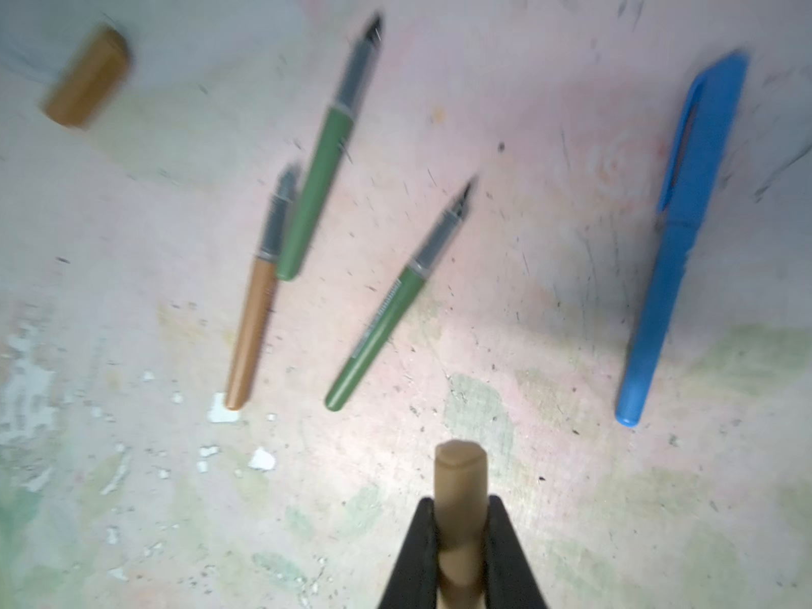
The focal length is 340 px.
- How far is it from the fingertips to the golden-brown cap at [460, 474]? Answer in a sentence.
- The distance from the fingertips to the golden-brown cap at [460, 474] is 0.02 m.
